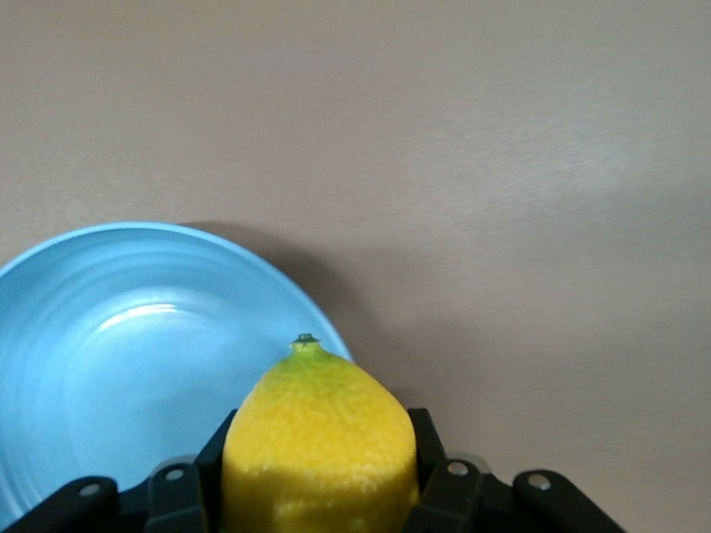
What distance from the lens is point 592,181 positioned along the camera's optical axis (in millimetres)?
192

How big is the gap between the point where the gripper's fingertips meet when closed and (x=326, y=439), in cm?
5.9

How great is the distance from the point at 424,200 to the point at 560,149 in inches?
2.53

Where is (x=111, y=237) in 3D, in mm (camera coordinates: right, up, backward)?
(-105, 13, -183)

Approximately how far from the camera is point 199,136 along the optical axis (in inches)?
7.82

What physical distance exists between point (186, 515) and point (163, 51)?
0.19 metres

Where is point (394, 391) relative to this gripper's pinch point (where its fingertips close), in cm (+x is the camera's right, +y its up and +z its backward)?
(2.8, 0.1, -4.1)

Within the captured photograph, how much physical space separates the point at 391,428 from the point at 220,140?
15.0 centimetres

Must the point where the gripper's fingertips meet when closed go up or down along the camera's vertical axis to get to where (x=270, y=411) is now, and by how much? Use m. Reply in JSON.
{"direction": "up", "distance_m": 0.021}

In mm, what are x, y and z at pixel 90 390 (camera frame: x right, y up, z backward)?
(-126, -58, -201)

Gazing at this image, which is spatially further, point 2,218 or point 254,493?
point 2,218

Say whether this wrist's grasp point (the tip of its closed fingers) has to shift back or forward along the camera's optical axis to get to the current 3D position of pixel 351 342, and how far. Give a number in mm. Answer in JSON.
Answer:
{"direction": "forward", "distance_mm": 39}

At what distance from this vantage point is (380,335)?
7.97 inches

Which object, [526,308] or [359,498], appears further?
[526,308]

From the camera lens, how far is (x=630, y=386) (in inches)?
7.81

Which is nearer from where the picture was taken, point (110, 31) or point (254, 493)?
point (254, 493)

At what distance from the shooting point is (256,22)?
19.3 centimetres

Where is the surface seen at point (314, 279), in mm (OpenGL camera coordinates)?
(-20, -5, -201)

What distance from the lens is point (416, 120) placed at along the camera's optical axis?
0.19 meters

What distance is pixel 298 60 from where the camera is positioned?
194mm

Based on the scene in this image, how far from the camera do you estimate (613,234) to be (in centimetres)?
19.3

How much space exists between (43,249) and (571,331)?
23.6 cm

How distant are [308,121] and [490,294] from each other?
0.12 meters

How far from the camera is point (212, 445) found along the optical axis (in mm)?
129

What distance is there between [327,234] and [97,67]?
5.23 inches
